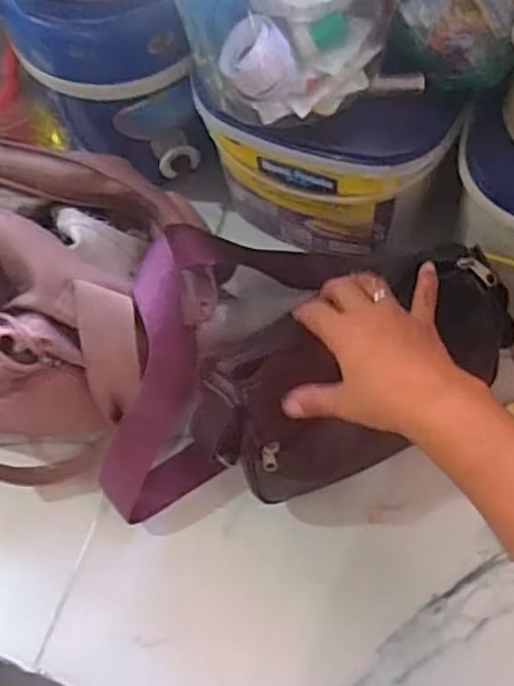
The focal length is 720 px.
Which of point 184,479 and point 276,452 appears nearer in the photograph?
point 276,452

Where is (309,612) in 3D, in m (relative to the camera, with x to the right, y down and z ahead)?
(0.042, 0.218, 0.575)

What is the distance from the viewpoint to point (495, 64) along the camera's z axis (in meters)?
0.53

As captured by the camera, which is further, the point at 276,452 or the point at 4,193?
the point at 4,193

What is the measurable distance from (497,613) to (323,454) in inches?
7.99

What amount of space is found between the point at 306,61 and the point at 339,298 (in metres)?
0.18

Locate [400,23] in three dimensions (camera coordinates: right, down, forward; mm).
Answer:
(106, -234, 534)

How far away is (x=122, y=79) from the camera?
62.7cm

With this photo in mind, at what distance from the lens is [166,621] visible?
587 mm

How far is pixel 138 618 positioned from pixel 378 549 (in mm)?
205

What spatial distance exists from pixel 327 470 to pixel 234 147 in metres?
0.28

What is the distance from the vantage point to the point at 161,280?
0.53 m

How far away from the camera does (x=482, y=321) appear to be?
0.57 meters

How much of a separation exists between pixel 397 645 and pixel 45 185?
1.502 feet

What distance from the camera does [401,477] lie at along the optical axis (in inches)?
23.90

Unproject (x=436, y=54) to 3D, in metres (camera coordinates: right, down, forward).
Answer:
(0.135, -0.216, 0.541)

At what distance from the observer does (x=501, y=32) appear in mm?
521

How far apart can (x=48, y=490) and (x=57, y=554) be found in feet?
0.19

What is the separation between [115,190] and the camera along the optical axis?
0.58 m

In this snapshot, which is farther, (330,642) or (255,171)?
(255,171)

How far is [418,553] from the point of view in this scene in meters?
0.58
